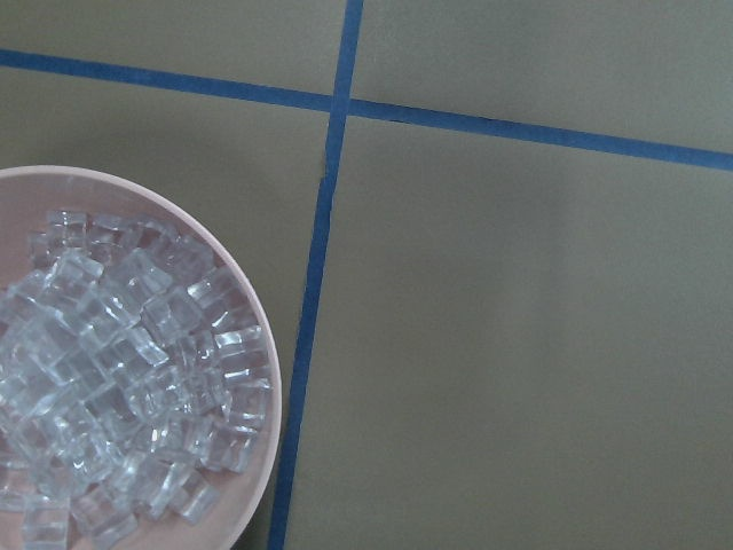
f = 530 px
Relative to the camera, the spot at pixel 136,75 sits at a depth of 31.9 centimeters.
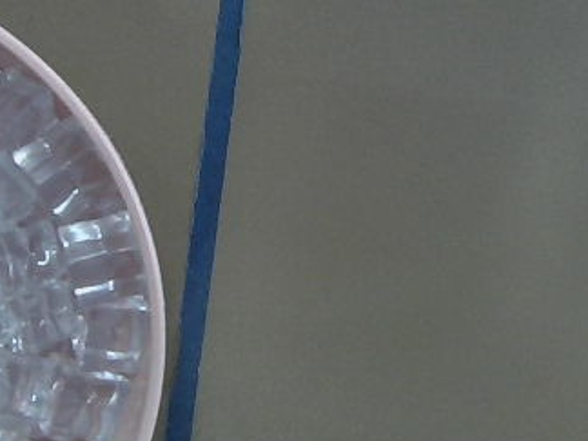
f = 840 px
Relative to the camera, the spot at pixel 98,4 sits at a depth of 31.2 centimeters.
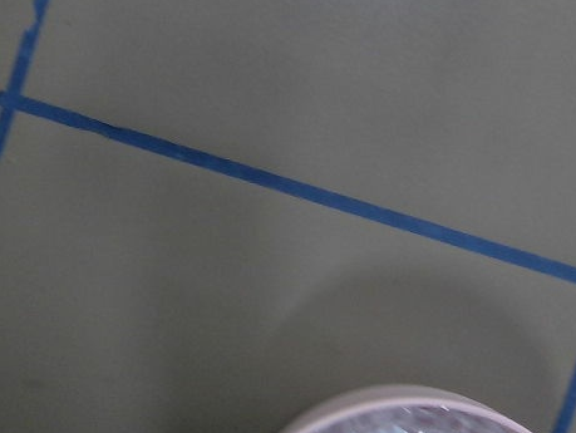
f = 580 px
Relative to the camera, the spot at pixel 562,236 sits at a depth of 36.8 centimeters.
